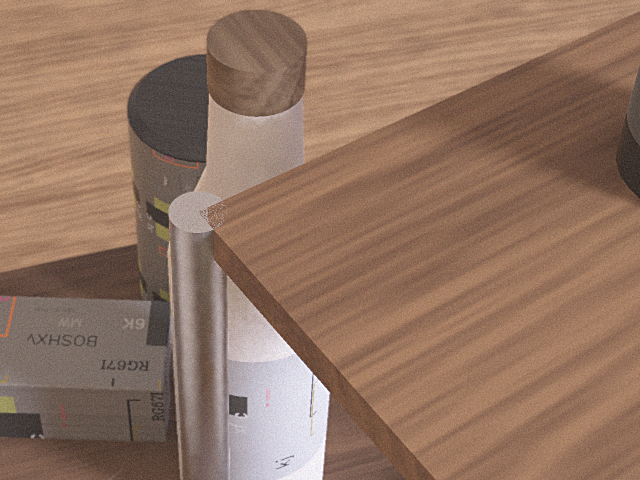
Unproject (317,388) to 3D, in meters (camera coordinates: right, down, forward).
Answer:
(-0.001, 0.055, 0.489)

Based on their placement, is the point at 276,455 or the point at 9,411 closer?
the point at 276,455

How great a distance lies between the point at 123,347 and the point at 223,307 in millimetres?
199

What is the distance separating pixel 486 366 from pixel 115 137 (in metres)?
1.72

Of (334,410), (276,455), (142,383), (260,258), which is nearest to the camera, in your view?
(260,258)

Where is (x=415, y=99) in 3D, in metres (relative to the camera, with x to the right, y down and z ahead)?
(0.150, -0.220, 2.082)

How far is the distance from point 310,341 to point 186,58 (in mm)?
265

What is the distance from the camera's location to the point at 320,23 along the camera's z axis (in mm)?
2205

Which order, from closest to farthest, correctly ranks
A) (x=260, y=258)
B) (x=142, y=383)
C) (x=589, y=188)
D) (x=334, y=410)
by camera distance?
(x=260, y=258) → (x=589, y=188) → (x=142, y=383) → (x=334, y=410)

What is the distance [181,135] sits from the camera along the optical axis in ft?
1.72

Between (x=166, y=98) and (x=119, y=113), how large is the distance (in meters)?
1.51

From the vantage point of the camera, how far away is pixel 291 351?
1.506 feet

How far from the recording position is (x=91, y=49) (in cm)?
213.1

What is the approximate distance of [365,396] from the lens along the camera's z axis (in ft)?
1.01

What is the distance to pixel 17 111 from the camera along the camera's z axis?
2021 mm

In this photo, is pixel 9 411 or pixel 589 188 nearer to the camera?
pixel 589 188

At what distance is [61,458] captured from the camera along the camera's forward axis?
22.17 inches

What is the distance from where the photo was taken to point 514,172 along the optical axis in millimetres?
362

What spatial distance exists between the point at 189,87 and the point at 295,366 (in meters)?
0.14

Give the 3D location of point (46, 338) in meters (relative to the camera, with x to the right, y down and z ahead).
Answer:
(-0.115, 0.041, 0.559)

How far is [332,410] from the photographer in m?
0.59

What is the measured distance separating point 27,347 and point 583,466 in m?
0.32
